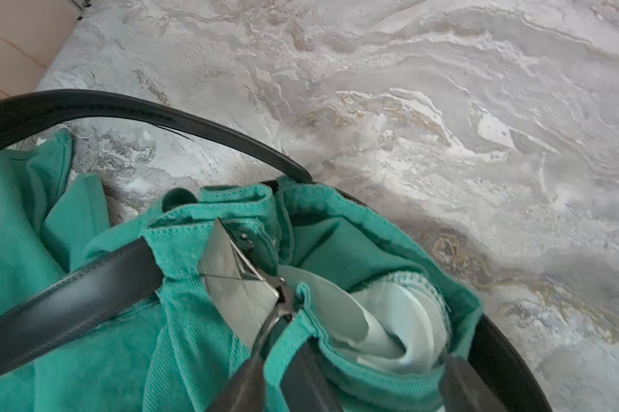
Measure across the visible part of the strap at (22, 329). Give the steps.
Physical size ≈ 2.9 cm
Edge pixels: (12, 308), (36, 356)
Size in pixels = sqrt((36 - 12)^2 + (356 - 308)^2) = 54 px
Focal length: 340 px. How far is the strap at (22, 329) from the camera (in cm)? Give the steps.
Distance = focal length * physical size / size in pixels = 340 * 2.9 / 54 = 18.3 cm
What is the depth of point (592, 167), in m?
0.239
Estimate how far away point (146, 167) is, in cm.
38.6
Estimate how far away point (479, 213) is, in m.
0.251
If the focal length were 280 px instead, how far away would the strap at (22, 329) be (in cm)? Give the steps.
Distance = focal length * physical size / size in pixels = 280 * 2.9 / 54 = 15.0 cm
